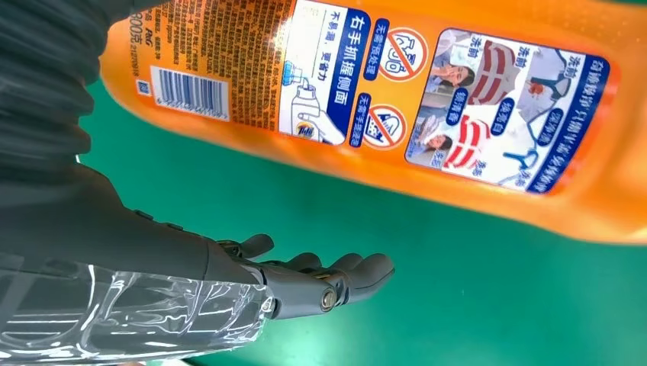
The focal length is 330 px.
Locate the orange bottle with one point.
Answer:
(367, 100)

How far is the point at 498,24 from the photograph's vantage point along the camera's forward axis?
105 millimetres

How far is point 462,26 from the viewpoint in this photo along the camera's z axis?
106 millimetres

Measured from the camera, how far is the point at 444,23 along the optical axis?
10.7 centimetres
